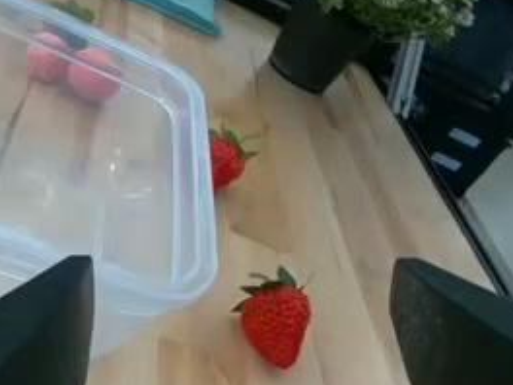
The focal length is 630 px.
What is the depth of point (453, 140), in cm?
83.5
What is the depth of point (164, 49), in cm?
52.9
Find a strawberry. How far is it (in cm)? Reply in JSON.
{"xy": [274, 310], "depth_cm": 29.3}
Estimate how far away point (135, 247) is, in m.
0.282
